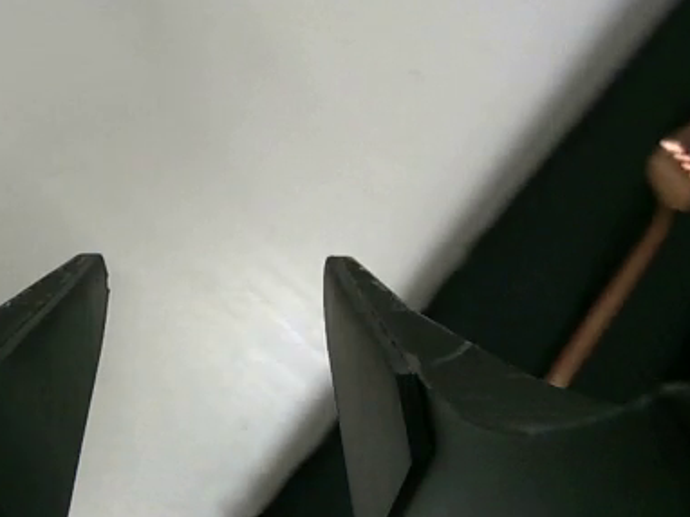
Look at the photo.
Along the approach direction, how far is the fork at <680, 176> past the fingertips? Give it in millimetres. 107 millimetres or so.
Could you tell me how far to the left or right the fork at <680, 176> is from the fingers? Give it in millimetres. For the fork at <680, 176>: 183 millimetres to the right.
